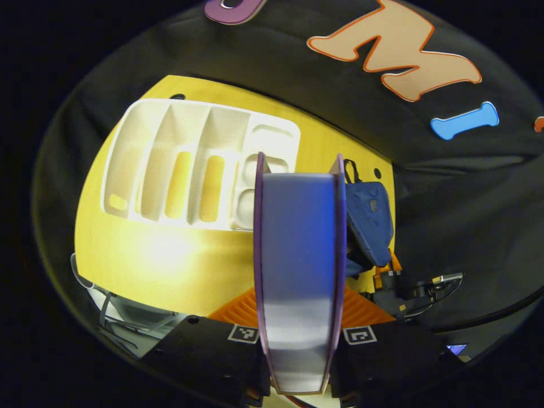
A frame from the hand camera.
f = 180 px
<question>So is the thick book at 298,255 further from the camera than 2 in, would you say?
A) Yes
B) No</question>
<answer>A</answer>
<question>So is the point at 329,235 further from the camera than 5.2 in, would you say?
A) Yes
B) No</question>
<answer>B</answer>
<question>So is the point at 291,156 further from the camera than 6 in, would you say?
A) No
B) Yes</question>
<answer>B</answer>
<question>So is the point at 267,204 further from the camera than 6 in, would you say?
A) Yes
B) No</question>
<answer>B</answer>
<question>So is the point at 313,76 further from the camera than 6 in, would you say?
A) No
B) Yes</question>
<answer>B</answer>
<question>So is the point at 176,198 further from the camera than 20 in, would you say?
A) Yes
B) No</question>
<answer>B</answer>
